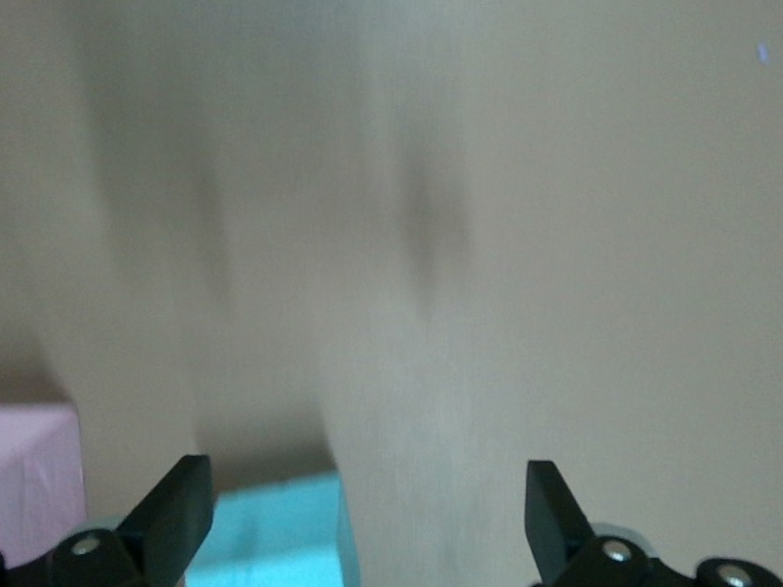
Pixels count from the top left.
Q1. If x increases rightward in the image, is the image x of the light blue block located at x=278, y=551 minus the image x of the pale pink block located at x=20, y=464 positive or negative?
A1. Positive

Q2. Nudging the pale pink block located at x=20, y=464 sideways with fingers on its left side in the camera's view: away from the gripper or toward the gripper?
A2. Toward the gripper

